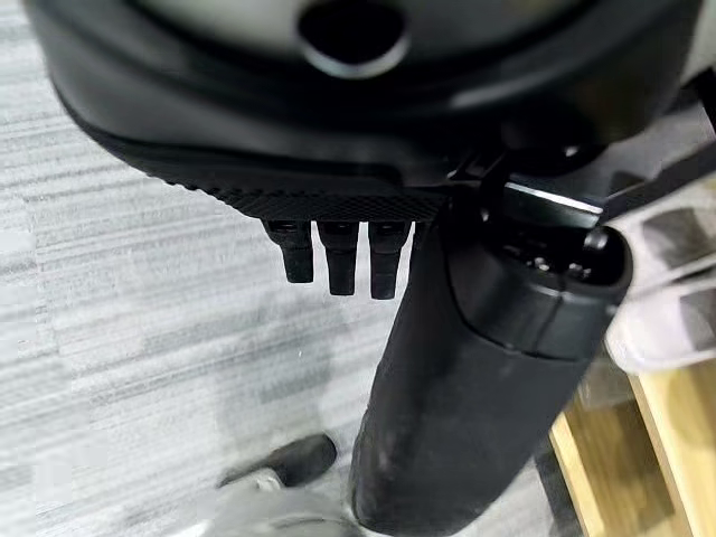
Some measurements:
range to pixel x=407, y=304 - 0.08 m.
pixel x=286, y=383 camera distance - 0.56 m.
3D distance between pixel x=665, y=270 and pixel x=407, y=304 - 0.41 m.
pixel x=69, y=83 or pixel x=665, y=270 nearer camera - Pixel x=69, y=83.
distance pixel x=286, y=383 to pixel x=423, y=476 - 0.51 m.
